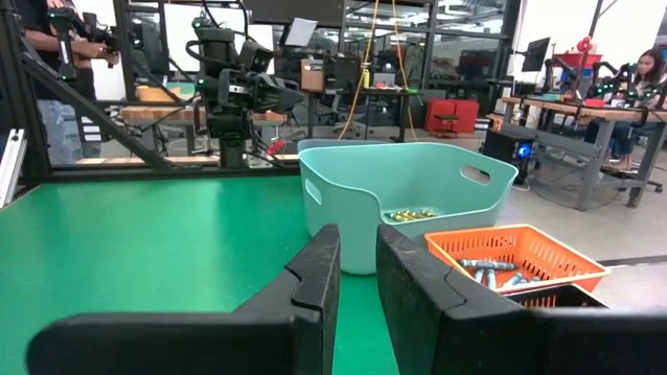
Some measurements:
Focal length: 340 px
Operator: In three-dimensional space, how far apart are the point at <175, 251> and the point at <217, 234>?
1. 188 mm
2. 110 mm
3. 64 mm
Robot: 3
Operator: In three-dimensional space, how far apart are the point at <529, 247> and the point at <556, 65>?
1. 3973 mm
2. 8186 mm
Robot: 1
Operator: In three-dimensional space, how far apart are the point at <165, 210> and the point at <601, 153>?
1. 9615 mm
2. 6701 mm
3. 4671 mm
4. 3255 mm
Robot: 4
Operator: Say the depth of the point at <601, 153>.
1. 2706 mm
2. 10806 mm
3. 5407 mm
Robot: 1
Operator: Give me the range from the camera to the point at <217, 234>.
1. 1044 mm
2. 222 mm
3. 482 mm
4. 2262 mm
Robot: 3
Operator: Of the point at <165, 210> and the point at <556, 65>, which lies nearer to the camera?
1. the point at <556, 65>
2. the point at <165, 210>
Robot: 2
